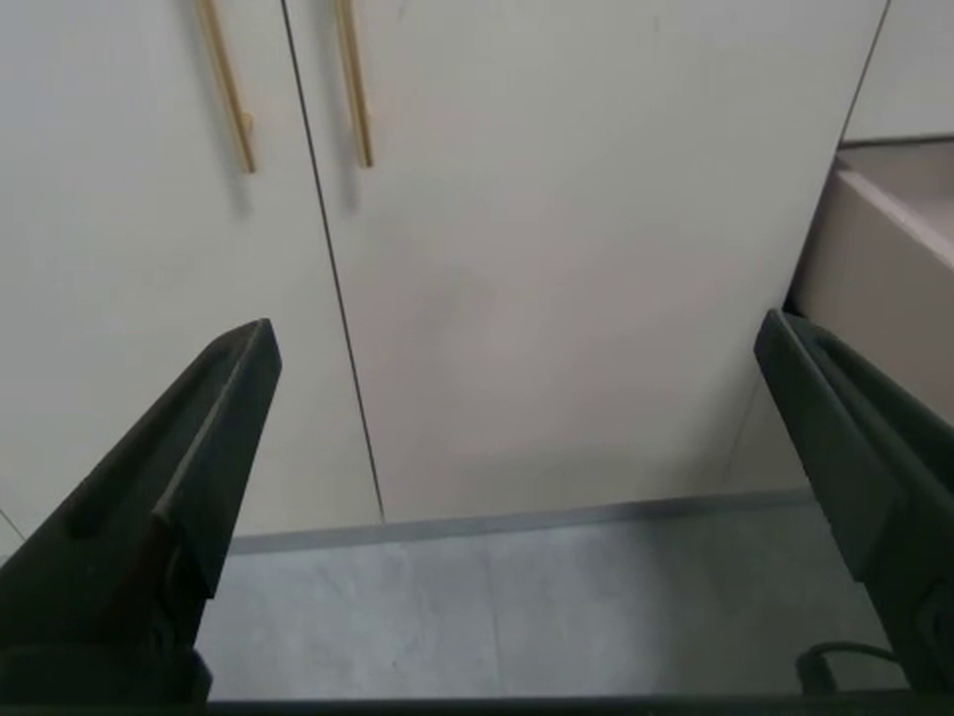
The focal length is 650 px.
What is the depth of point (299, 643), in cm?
70.7
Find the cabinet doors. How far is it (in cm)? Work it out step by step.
Location: (535, 259)
Opposite edges: (336, 261), (795, 261)
Span in pixels = 795 - 336 = 459 px
Real span: about 38.1 cm
Distance from the camera = focal length * real span / span in pixels = 650 * 38.1 / 459 = 54.0 cm
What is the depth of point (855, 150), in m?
0.489
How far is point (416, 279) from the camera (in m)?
0.506
